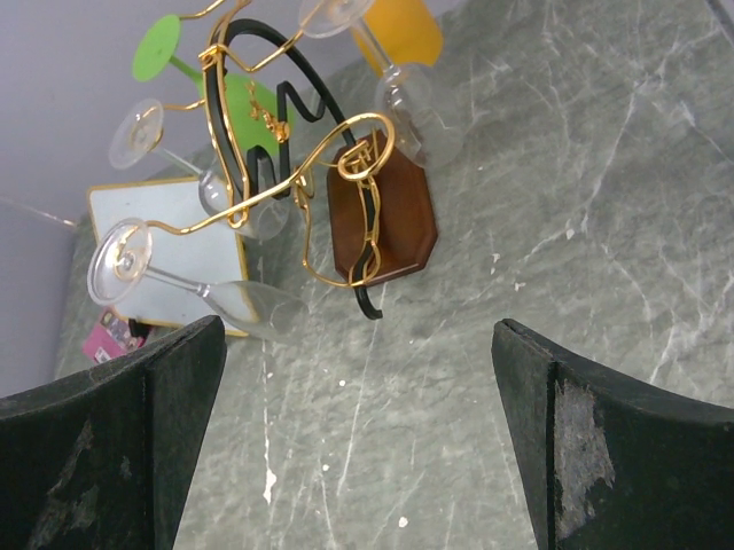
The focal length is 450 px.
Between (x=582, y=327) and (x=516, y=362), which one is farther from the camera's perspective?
(x=582, y=327)

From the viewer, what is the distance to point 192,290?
398 mm

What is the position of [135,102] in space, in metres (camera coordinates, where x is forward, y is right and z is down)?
(0.714, -0.383, -0.271)

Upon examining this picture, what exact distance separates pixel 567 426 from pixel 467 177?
47.0cm

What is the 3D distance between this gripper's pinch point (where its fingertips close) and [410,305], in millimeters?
373

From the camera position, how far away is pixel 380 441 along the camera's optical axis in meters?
0.486

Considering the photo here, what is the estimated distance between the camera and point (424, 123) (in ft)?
1.304

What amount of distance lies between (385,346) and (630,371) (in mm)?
246

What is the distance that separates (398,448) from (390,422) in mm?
28

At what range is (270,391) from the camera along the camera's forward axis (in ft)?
1.891

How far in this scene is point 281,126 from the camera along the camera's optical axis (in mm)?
406

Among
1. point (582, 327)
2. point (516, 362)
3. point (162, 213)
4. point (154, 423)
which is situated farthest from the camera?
point (162, 213)

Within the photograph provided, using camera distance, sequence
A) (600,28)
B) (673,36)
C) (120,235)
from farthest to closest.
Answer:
(600,28), (673,36), (120,235)

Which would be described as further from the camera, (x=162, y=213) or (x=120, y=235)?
(x=162, y=213)

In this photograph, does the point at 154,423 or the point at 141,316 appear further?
the point at 141,316

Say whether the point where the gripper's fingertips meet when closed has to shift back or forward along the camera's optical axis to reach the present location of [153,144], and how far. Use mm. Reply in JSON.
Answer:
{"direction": "forward", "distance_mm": 224}

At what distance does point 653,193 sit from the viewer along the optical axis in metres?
0.432

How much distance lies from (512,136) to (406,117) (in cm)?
19.2

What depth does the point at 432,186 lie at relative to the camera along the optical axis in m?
0.556

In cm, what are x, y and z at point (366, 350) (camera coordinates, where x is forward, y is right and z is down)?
(52.9, -1.1, 9.2)

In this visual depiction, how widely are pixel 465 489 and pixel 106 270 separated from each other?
37.1 cm

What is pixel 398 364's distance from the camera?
504 millimetres

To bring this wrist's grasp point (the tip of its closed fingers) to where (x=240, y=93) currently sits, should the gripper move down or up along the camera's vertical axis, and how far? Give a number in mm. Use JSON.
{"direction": "up", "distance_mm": 167}

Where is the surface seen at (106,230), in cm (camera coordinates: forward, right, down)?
(67.8, -40.8, -6.2)

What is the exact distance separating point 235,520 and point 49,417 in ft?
1.860

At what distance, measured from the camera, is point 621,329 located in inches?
16.11

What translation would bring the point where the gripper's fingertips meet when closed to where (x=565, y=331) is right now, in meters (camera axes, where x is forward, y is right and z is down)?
(0.282, 0.186, 0.041)
